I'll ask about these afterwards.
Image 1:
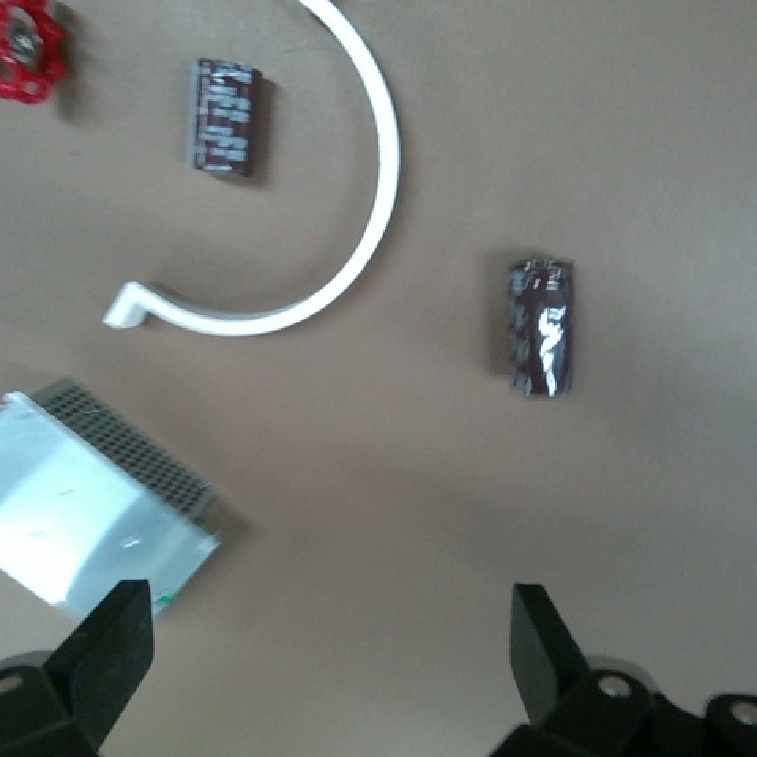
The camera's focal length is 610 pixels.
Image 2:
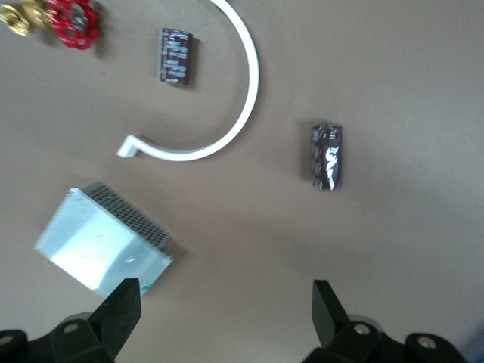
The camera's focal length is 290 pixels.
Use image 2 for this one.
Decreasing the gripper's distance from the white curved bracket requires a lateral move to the left.
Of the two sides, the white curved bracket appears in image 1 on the left.
